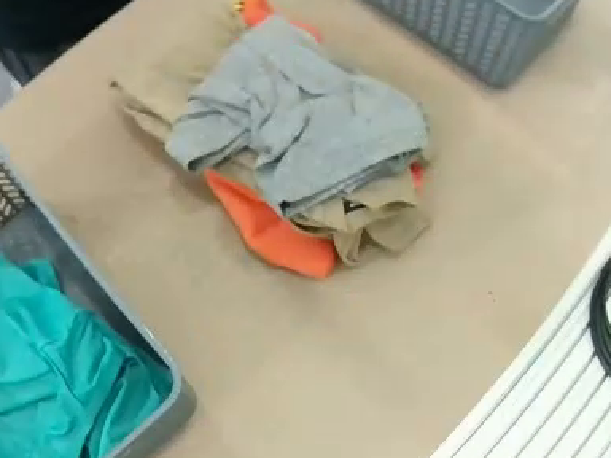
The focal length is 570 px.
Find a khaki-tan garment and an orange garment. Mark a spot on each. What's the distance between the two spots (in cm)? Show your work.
Khaki-tan garment: pixel (155, 86), depth ≈ 52.0 cm
Orange garment: pixel (272, 237), depth ≈ 51.5 cm
Gap across the image ≈ 18.4 cm
Depth gap = 52.0 - 51.5 = 0.5 cm
Straight-line distance = √(gap across the image² + depth gap²) = √(18.4² + 0.5²) = 18.4 cm
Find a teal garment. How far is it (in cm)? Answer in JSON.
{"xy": [42, 388], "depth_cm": 47.0}
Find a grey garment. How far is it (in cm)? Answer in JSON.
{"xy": [325, 129], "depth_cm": 45.5}
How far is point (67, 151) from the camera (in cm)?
59.1
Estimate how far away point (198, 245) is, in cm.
54.6
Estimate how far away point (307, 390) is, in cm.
49.8
